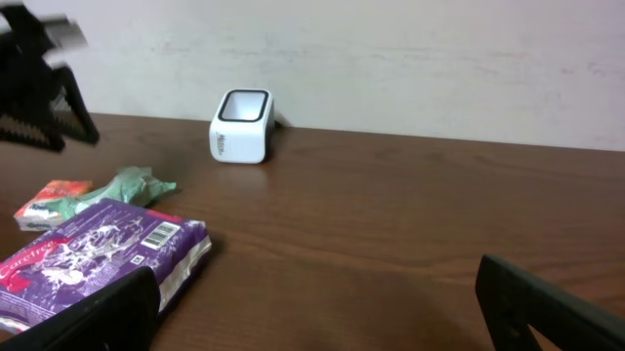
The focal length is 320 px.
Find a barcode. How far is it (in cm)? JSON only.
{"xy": [163, 232], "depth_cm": 27.7}
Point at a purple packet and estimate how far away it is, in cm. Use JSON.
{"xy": [120, 238], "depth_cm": 26.5}
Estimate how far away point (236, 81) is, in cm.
59.9
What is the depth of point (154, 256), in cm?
25.5
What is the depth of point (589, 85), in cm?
49.3
